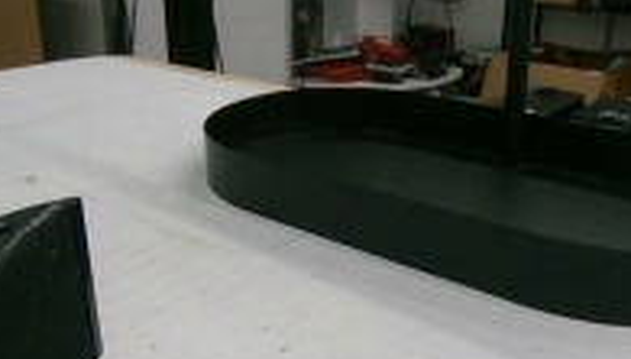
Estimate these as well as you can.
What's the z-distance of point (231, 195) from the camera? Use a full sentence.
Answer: Point (231, 195) is at a depth of 35.2 centimeters.
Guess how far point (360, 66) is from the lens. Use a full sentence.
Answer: The depth of point (360, 66) is 312.3 centimeters.
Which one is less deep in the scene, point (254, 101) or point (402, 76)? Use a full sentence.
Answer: Checking point (254, 101) against point (402, 76), the one with less depth is point (254, 101).
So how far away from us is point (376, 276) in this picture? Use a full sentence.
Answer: The photo places point (376, 276) at a depth of 28.3 centimeters.
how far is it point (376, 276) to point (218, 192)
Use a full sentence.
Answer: Point (376, 276) and point (218, 192) are 11.3 centimeters apart.
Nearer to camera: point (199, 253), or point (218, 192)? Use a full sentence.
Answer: Of point (199, 253) and point (218, 192), the lower depth value goes to point (199, 253).
